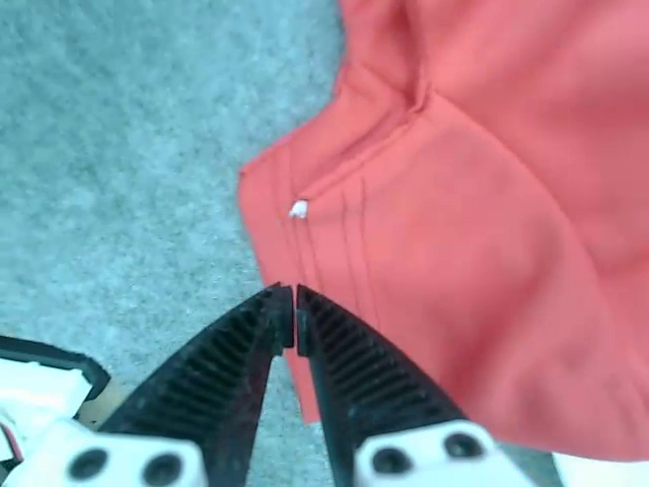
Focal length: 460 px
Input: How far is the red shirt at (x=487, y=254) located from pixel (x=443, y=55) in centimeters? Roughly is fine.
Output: About 6 cm.
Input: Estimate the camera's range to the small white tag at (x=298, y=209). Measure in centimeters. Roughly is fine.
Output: About 14 cm.
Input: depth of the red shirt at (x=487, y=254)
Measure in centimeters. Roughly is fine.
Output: About 14 cm.
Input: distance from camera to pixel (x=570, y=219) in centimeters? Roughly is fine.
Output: About 14 cm.
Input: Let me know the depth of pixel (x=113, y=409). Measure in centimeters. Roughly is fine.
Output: About 18 cm.
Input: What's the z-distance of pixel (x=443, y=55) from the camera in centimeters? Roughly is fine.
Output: About 12 cm.
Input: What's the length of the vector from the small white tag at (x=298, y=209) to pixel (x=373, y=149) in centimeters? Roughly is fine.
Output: About 3 cm.
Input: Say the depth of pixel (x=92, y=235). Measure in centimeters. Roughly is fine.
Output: About 15 cm.
